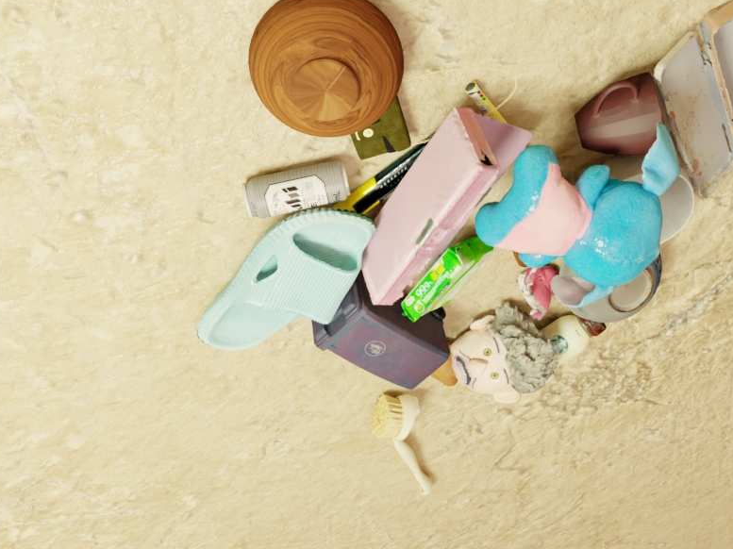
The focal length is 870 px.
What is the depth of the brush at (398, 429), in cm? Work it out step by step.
Edges: (407, 393), (423, 494)
Real span across the view ≈ 15.1 cm
Apparent span = √((423 - 407)² + (494 - 393)²) = 102 px
Depth = focal length × real span / apparent span = 870 × 15.1 / 102 = 128.8 cm
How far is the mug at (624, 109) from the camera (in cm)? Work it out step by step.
Edges: (575, 115), (661, 115)
Real span across the view ≈ 9.3 cm
Apparent span = 661 - 575 = 86 px
Depth = focal length × real span / apparent span = 870 × 9.3 / 86 = 94.1 cm
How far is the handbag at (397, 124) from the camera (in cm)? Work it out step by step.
Edges: (350, 137), (490, 99)
Real span across the view ≈ 14.9 cm
Apparent span = √((490 - 350)² + (137 - 99)²) = 145 px
Depth = focal length × real span / apparent span = 870 × 14.9 / 145 = 89.4 cm
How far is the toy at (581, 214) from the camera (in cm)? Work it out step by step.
Edges: (475, 215), (663, 217)
Real span across the view ≈ 19.6 cm
Apparent span = √((663 - 475)² + (217 - 215)²) = 188 px
Depth = focal length × real span / apparent span = 870 × 19.6 / 188 = 90.7 cm
